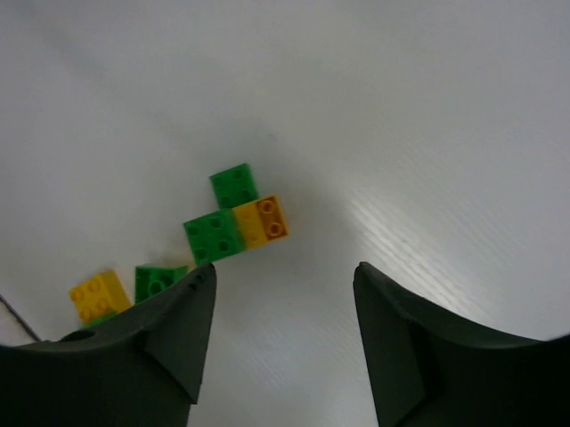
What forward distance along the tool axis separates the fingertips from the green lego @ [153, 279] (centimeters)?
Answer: 4.8
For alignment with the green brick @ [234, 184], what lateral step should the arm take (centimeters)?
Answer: left by 3.8
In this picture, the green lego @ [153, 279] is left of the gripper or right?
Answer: left
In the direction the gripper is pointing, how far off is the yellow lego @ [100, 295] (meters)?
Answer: 0.053
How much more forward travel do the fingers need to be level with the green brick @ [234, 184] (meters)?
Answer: 0.112
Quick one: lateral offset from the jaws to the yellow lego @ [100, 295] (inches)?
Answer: left by 5.7
